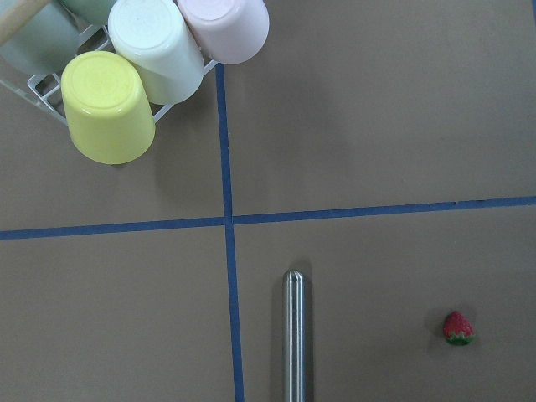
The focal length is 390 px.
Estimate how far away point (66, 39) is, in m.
0.36
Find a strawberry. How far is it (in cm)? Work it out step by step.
Location: (458, 332)
Edges: (447, 340), (466, 321)
Apparent size = √((466 - 447)² + (340 - 321)²) = 27 px
Real size ≈ 3.0 cm
Depth = focal length × real size / apparent size = 390 × 3.0 / 27 = 43.3 cm
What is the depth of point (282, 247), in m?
0.44
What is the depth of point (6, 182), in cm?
43.4
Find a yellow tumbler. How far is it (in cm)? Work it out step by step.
Location: (110, 121)
Edges: (90, 52), (122, 162)
Apparent size = √((122 - 90)² + (162 - 52)²) = 115 px
Real size ≈ 9.7 cm
Depth = focal length × real size / apparent size = 390 × 9.7 / 115 = 32.9 cm
